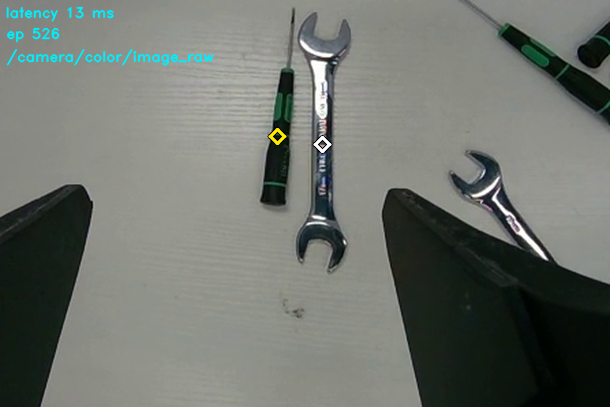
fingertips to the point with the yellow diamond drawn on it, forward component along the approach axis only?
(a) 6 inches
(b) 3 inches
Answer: a
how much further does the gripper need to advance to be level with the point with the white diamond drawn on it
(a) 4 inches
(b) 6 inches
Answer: b
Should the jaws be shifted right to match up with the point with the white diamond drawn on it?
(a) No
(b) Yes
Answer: b
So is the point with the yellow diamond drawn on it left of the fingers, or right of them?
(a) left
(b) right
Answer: b
